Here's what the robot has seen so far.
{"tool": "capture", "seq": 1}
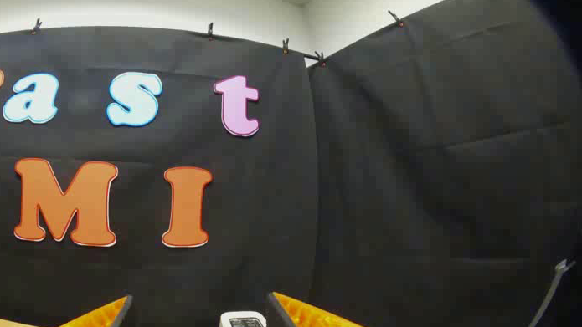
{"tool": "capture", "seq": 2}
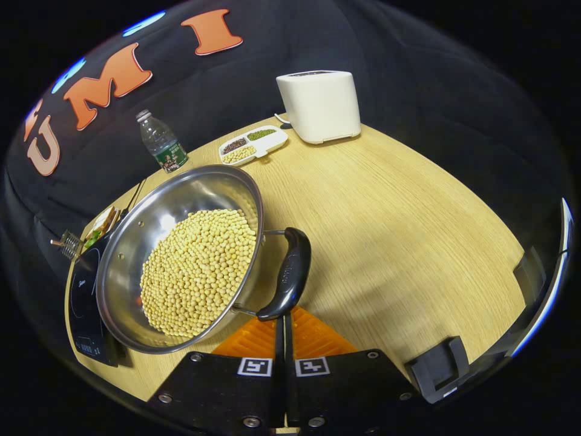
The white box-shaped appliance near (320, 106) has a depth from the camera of 26 cm.
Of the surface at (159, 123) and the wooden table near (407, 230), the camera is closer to the wooden table near (407, 230).
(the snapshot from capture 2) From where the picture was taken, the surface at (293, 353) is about 8 cm away.
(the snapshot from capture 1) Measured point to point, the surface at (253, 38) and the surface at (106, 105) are 164 cm apart.
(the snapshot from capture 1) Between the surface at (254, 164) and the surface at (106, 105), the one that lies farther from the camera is the surface at (254, 164).
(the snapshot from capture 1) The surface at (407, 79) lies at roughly 95 cm from the camera.
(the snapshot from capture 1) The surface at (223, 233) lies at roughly 86 cm from the camera.
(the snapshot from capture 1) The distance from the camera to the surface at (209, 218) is 85 cm.
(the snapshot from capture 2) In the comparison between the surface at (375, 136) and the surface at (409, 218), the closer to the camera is the surface at (409, 218).
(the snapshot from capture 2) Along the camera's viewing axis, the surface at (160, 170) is 51 cm out.
